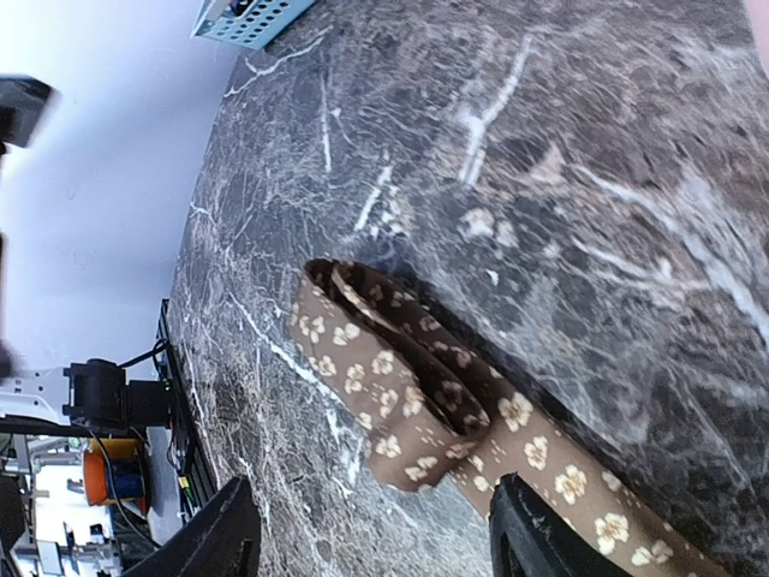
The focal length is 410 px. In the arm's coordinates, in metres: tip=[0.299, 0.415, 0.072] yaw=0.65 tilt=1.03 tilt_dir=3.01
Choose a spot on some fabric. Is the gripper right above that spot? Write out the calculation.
Fabric: at (439, 414)
Going straight down, the gripper lands at: (495, 462)
Offset right in the image ≈ -0.008 m
Offset up in the image ≈ 0.019 m
Image right, in the arm's axes = (cos(yaw), sin(yaw)) = (cos(0.65), sin(0.65)) = (0.796, 0.605)
Image up, in the arm's axes = (-sin(yaw), cos(yaw)) = (-0.605, 0.796)
Move = offset right × image right + offset up × image up = -0.008 × (0.796, 0.605) + 0.019 × (-0.605, 0.796) = (-0.018, 0.010) m
Target = tip + move = (0.299, 0.415) + (-0.018, 0.010) = (0.281, 0.425) m
Distance to move = √((-0.018)² + 0.010²) = 0.021 m
Lined up (within 0.02 m)? 0.021 ≥ 0.02, so no
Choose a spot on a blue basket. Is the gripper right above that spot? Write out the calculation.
Blue basket: at (244, 23)
Going straight down, the gripper lands at: (495, 462)
Offset right in the image ≈ -0.213 m
Offset up in the image ≈ 0.359 m
Image right, in the arm's axes = (cos(yaw), sin(yaw)) = (cos(0.65), sin(0.65)) = (0.796, 0.605)
Image up, in the arm's axes = (-sin(yaw), cos(yaw)) = (-0.605, 0.796)
Move = offset right × image right + offset up × image up = -0.213 × (0.796, 0.605) + 0.359 × (-0.605, 0.796) = (-0.387, 0.157) m
Target = tip + move = (0.299, 0.415) + (-0.387, 0.157) = (-0.088, 0.572) m
Distance to move = √((-0.387)² + 0.157²) = 0.418 m
Lined up (within 0.02 m)? 0.418 ≥ 0.02, so no
